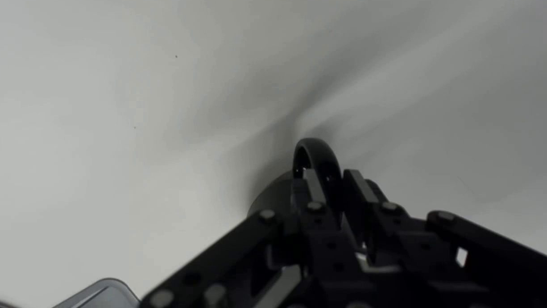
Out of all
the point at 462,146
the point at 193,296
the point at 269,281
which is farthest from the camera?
the point at 462,146

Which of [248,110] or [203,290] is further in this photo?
[248,110]

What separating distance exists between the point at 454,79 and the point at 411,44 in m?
0.046

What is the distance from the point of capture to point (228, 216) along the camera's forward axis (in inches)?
11.06

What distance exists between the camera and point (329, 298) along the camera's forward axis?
0.253 ft

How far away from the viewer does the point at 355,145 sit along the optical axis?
0.271 meters

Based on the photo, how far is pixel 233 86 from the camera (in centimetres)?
25.5

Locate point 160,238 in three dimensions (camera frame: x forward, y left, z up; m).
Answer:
(0.283, 0.098, -0.074)

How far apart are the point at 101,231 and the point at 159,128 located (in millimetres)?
105

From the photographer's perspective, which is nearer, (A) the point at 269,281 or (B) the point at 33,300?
(A) the point at 269,281

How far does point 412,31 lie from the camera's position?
250 millimetres

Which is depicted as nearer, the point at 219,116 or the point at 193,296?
the point at 193,296

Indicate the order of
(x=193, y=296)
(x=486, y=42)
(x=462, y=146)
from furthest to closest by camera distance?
(x=462, y=146) → (x=486, y=42) → (x=193, y=296)

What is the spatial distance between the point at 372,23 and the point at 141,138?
0.201 m

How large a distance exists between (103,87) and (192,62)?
7.1cm

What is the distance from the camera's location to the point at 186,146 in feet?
0.869

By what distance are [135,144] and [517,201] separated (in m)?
0.331

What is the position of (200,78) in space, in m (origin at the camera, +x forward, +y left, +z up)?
(0.253, 0.057, 0.058)

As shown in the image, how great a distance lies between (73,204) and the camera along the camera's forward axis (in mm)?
272

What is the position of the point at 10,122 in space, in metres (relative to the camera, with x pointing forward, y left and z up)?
(0.255, 0.205, 0.025)

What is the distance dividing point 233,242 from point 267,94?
0.171m

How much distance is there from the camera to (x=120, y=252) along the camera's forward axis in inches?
11.19

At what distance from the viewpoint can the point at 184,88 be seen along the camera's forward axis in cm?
25.4
